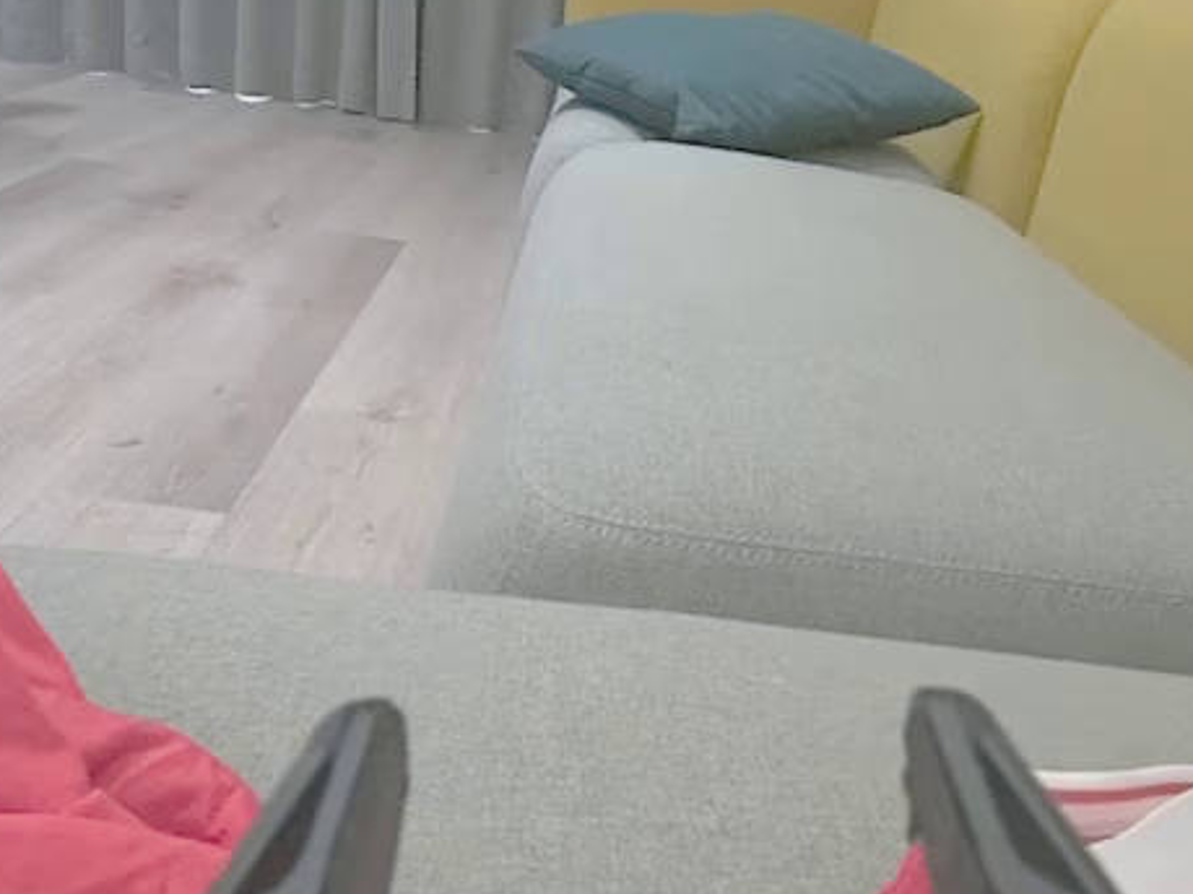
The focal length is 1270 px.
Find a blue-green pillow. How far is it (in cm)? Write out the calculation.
Location: (768, 84)
Opposite edges: (560, 84), (949, 84)
Size in pixels = 949 - 560 = 389 px
Real size ≈ 53.9 cm
Depth = focal length * real size / size in pixels = 1270 * 53.9 / 389 = 176.0 cm
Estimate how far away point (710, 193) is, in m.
1.25
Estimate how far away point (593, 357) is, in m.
0.79
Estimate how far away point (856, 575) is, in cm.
63.9
